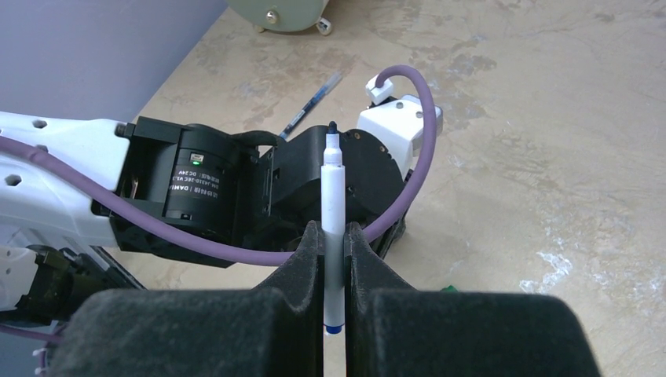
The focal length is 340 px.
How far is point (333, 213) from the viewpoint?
12.5 centimetres

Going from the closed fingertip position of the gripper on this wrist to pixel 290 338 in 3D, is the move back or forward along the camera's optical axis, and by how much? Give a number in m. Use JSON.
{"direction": "back", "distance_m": 0.101}

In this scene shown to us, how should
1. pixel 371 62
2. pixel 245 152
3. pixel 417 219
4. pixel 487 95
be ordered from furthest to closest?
pixel 371 62, pixel 487 95, pixel 417 219, pixel 245 152

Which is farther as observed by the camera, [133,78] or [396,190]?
[133,78]

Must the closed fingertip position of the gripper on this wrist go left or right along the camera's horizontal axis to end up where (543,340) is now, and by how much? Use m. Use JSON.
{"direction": "right", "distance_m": 0.021}

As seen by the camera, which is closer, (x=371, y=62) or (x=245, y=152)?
(x=245, y=152)

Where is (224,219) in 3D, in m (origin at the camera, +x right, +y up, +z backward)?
(-0.067, -0.015, -0.199)

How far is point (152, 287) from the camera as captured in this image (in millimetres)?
492

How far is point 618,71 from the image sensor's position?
412 millimetres

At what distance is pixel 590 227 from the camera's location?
13.75 inches

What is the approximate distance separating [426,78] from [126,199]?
43.7cm

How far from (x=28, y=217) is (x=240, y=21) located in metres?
0.657

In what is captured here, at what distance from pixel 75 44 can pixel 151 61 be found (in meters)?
0.136

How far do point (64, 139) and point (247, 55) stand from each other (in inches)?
21.27

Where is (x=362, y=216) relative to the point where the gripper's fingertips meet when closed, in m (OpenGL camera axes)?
(0.015, 0.003, -0.042)

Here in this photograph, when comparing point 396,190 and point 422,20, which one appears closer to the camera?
point 396,190

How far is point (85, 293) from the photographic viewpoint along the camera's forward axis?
0.453m

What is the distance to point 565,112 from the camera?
1.347 feet

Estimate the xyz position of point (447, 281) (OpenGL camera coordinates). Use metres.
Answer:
(0.118, -0.097, -0.370)

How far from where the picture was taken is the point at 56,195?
0.164 m

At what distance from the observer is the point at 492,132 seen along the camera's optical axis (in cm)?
42.9

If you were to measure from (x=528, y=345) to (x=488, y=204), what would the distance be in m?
0.393

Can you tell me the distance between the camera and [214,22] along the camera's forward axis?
78.7 cm

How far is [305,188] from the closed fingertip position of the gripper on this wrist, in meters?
0.041

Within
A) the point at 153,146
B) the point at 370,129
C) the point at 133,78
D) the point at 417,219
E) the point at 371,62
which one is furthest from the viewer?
the point at 133,78

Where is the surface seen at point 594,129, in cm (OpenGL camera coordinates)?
(29.8, 7.4, -39.1)

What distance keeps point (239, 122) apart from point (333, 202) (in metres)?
0.502
